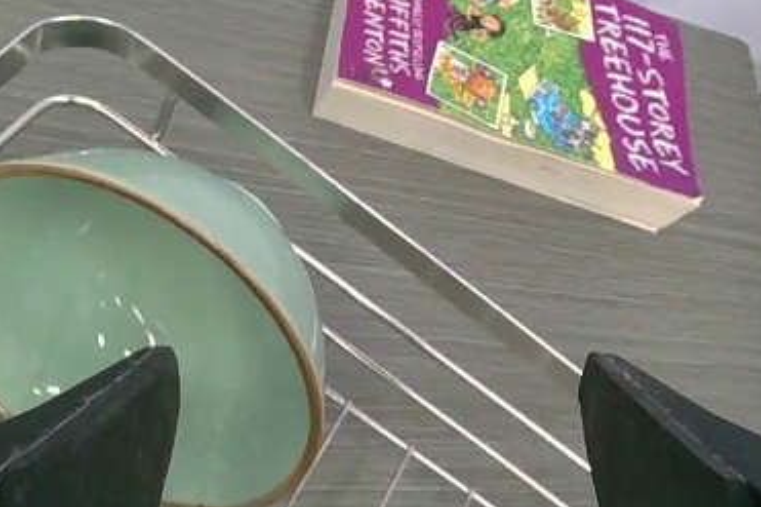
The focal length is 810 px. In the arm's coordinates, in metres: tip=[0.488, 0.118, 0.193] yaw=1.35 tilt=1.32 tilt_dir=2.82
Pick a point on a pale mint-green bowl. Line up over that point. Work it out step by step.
Pale mint-green bowl: at (66, 261)
Going straight down, the gripper lands at: (261, 462)
Offset right in the picture ≈ -0.060 m
Offset up in the picture ≈ 0.049 m
Picture right, in the arm's axes = (cos(yaw), sin(yaw)) = (cos(1.35), sin(1.35)) = (0.219, 0.976)
Picture up, in the arm's axes = (-sin(yaw), cos(yaw)) = (-0.976, 0.219)
Move = offset right · picture right + offset up · picture up = -0.060 · (0.219, 0.976) + 0.049 · (-0.976, 0.219) = (-0.061, -0.048) m
New position = tip + move = (0.488, 0.118) + (-0.061, -0.048) = (0.427, 0.070) m
Distance to move = √((-0.061)² + (-0.048)²) = 0.078 m
Already lined up (within 0.02 m)? 0.078 ≥ 0.02, so no
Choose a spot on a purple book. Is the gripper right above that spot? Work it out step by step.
Purple book: at (540, 81)
Going straight down, the gripper lands at: (261, 462)
Offset right in the picture ≈ 0.137 m
Offset up in the picture ≈ 0.208 m
Picture right, in the arm's axes = (cos(yaw), sin(yaw)) = (cos(1.35), sin(1.35)) = (0.219, 0.976)
Picture up, in the arm's axes = (-sin(yaw), cos(yaw)) = (-0.976, 0.219)
Move = offset right · picture right + offset up · picture up = 0.137 · (0.219, 0.976) + 0.208 · (-0.976, 0.219) = (-0.173, 0.179) m
New position = tip + move = (0.488, 0.118) + (-0.173, 0.179) = (0.315, 0.297) m
Distance to move = √((-0.173)² + 0.179²) = 0.249 m
Lined up (within 0.02 m)? 0.249 ≥ 0.02, so no
